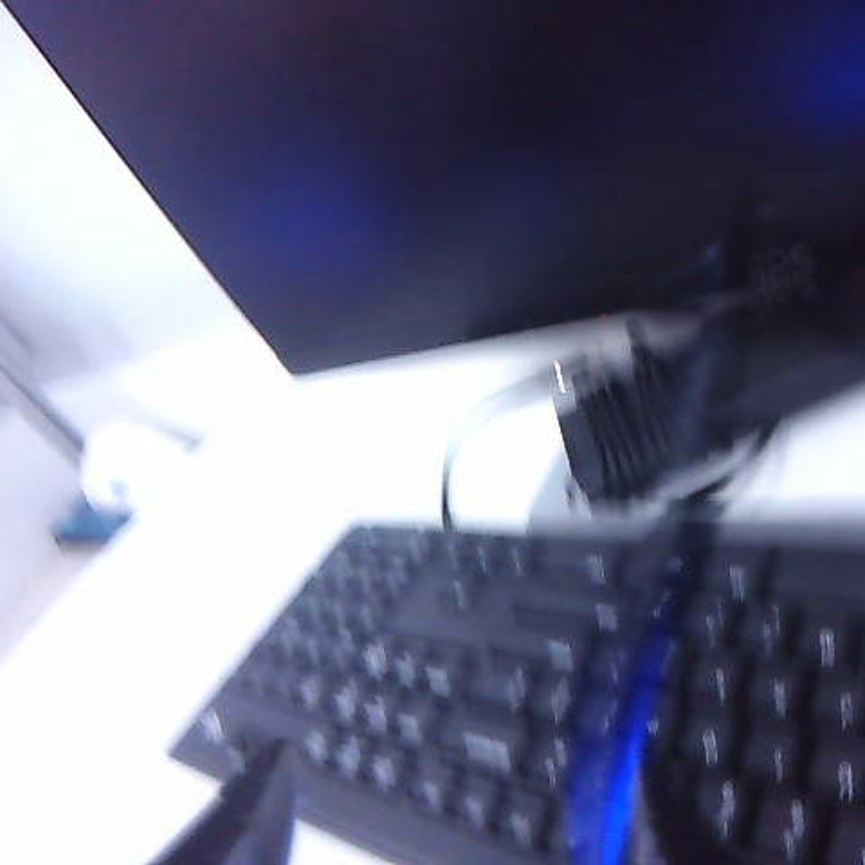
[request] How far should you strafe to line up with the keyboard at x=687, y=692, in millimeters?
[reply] Something like 51 millimeters to the right.
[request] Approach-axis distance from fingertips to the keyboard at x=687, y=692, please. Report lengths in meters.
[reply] Approx. 0.114 meters.
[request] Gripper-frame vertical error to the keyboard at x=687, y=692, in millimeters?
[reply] Go 122 millimeters down.
